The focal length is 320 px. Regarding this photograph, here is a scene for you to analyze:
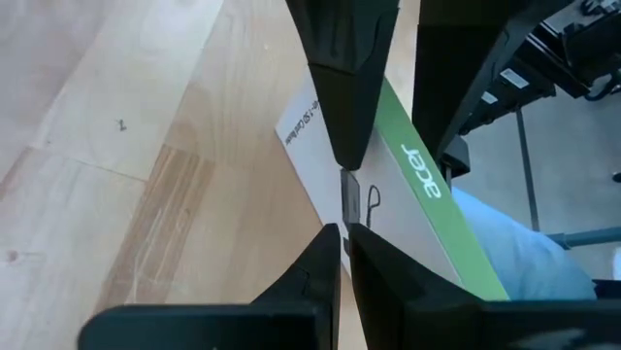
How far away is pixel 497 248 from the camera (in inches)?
21.52

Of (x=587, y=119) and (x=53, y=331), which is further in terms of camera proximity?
(x=587, y=119)

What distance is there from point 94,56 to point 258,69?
8.6 centimetres

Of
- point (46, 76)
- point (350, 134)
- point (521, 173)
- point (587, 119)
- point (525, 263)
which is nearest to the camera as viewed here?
point (350, 134)

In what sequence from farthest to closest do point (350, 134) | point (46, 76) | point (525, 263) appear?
point (525, 263), point (46, 76), point (350, 134)

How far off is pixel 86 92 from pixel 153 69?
3.4 centimetres

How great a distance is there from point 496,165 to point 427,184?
2.063 metres

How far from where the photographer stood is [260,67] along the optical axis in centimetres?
19.8

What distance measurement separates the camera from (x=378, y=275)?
0.235 ft

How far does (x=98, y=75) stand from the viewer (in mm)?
150

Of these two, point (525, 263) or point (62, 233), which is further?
point (525, 263)

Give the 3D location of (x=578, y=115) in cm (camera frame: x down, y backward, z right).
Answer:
(-57.2, -280.0, 239.4)

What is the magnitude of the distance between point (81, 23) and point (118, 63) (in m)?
0.026

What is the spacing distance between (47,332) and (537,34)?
21.73 inches

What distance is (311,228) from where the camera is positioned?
0.586 ft

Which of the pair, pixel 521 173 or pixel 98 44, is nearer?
pixel 98 44

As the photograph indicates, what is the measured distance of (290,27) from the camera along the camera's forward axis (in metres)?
0.222

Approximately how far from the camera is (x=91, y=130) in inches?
5.54

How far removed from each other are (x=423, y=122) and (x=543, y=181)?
2.476 meters

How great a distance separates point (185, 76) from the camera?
6.75 inches

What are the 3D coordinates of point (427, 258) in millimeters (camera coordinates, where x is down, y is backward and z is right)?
(27, -107, 39)

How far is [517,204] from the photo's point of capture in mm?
1844

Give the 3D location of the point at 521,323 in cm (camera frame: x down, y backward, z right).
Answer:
(1.6, -3.5, 2.3)

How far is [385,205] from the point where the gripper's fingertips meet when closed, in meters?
0.023

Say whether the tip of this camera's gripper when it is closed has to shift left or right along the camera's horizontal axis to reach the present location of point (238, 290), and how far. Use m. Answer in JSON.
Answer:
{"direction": "left", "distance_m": 0.046}

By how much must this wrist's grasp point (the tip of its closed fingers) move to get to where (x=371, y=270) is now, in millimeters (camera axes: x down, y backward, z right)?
(4, 32, 4)

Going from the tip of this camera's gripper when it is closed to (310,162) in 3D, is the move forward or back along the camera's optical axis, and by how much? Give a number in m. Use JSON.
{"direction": "forward", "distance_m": 0.059}
